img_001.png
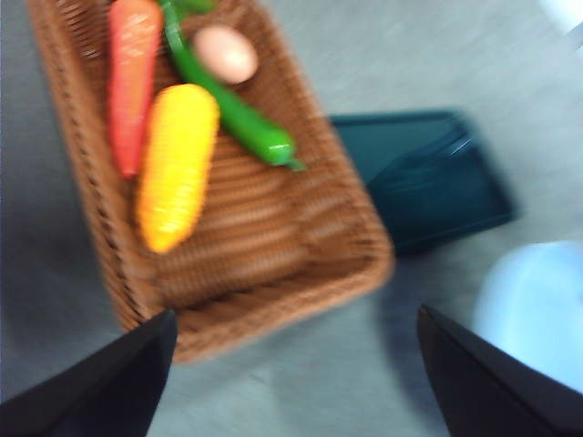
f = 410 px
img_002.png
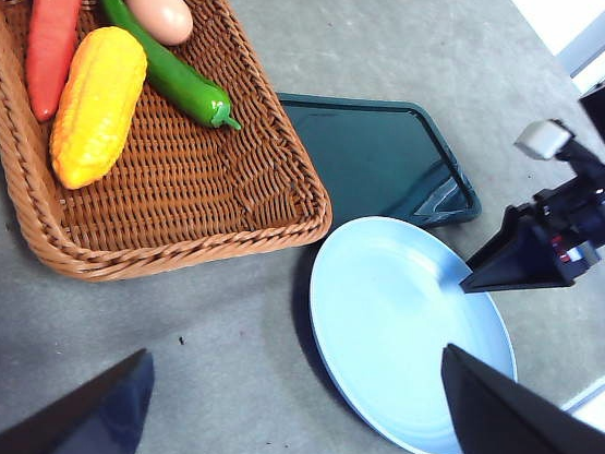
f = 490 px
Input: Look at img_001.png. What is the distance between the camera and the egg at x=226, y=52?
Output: 36.7 centimeters.
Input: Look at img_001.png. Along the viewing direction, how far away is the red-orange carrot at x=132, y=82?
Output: 31.1 centimeters.
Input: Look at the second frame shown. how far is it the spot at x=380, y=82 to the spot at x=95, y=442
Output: 59.0 centimeters.
